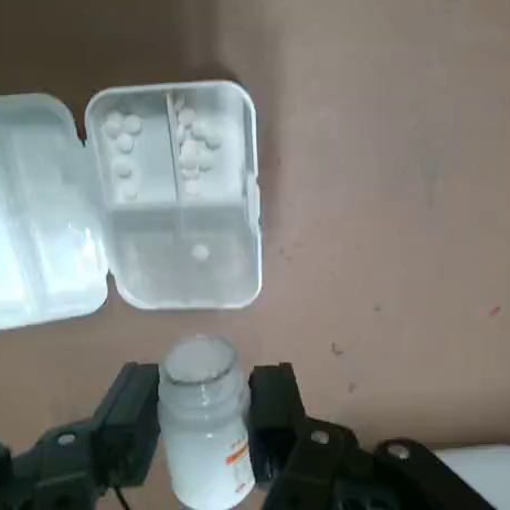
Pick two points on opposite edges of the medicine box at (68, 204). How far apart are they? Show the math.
True size ≈ 10.6 cm
Edges: (61, 101), (76, 315)
Size in the image = sqrt((76 - 61)^2 + (315 - 101)^2) = 215 px
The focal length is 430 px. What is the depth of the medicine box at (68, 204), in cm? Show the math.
Distance from the camera = focal length * true size / size in the image = 430 * 10.6 / 215 = 21.2 cm
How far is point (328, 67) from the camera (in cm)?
19.8
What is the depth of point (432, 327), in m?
0.269
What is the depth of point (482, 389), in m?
0.296
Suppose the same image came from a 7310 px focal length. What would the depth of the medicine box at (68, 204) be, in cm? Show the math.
Distance from the camera = focal length * true size / size in the image = 7310 * 10.6 / 215 = 360.4 cm
